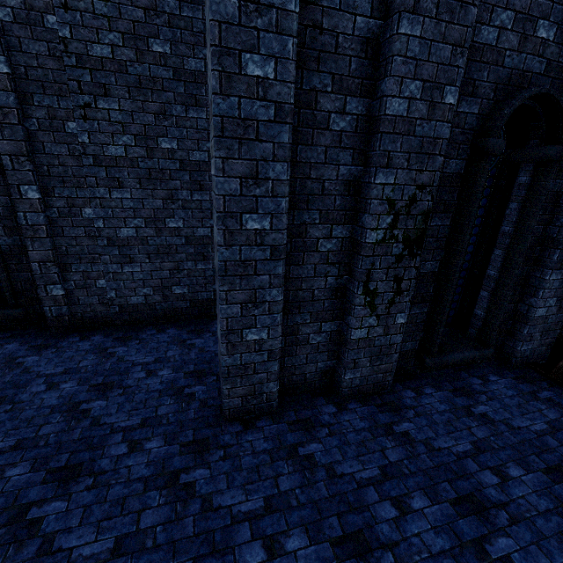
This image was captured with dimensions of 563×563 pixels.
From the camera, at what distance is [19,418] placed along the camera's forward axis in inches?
159

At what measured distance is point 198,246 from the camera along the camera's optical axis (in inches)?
251

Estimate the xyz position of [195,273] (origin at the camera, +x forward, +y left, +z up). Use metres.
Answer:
(6.58, 2.01, 0.20)

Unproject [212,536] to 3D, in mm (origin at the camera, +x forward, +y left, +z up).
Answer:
(2846, 698, -2574)

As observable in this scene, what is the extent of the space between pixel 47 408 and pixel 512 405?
7410 mm

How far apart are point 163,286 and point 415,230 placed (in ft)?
17.5

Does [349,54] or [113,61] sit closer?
[349,54]

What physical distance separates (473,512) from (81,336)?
722 centimetres

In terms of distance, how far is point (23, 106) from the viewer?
15.7ft

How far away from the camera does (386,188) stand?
3.54 metres

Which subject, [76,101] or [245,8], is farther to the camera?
[76,101]

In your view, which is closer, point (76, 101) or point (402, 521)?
point (402, 521)

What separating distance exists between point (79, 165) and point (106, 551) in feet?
19.0

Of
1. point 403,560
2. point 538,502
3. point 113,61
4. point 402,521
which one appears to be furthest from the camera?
point 113,61

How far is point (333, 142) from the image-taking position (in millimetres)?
3445

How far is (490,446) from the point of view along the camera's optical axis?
3977 mm

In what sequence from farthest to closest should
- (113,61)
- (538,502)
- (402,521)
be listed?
(113,61) → (538,502) → (402,521)

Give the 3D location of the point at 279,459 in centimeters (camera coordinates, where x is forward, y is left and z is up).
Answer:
(364, 3, -231)

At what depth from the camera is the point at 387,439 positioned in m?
4.00

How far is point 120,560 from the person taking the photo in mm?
2635

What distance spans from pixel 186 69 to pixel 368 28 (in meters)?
3.60

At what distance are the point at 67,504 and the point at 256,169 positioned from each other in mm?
4167

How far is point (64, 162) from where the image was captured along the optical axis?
519 cm
